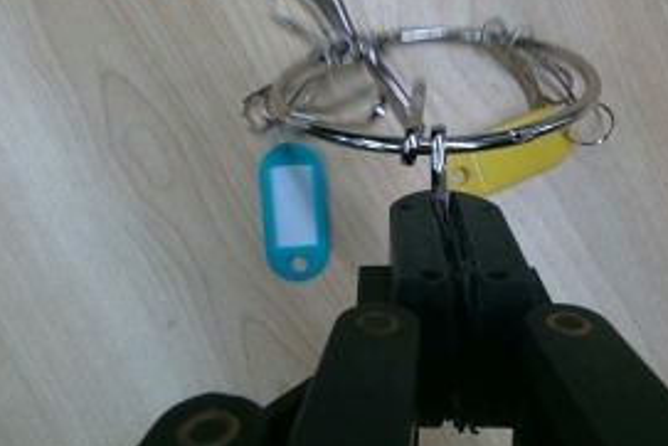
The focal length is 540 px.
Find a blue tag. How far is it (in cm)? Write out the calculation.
Position in the image: (292, 168)
Opposite edges: (289, 143), (299, 278)
Apparent size = √((299 - 289)² + (278 - 143)²) = 135 px
Physical size ≈ 4.6 cm
Distance from the camera = focal length · physical size / apparent size = 540 · 4.6 / 135 = 18.4 cm
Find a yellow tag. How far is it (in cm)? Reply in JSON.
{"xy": [486, 171], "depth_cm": 18.3}
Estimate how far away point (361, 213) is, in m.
0.19
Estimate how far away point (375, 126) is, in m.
0.18
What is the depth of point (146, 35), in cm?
18.0
